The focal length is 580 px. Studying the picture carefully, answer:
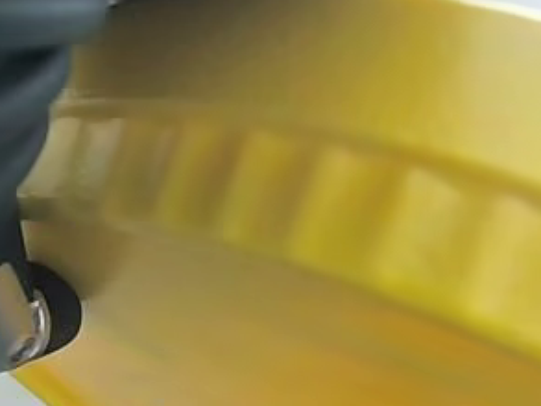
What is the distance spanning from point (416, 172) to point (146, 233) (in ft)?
0.114

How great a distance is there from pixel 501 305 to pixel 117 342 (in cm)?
7.9

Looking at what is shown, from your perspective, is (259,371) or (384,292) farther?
(259,371)

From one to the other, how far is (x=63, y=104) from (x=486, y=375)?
67mm

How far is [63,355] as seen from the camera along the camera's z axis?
140mm

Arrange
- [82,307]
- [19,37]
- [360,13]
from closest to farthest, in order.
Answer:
[19,37] < [360,13] < [82,307]

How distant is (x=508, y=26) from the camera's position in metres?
0.073

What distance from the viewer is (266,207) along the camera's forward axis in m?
0.070

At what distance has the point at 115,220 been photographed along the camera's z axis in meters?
0.076

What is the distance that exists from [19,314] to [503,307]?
0.072m

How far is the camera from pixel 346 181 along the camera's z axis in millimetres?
69

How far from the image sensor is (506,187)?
6.6cm

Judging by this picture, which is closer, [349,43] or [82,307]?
[349,43]

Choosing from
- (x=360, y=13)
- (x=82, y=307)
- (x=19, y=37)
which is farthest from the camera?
(x=82, y=307)

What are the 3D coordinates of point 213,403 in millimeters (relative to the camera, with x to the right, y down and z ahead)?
(-13, 47, 132)

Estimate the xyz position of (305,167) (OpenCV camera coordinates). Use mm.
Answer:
(4, -4, 70)

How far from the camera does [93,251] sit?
0.285 feet

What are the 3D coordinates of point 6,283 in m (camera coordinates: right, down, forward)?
(-0.041, 0.013, 0.085)

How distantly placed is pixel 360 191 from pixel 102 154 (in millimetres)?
35

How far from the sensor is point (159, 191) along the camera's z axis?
2.95 inches

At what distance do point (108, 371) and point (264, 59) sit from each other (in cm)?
9.7

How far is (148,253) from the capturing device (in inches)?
3.23

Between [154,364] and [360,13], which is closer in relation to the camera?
[360,13]
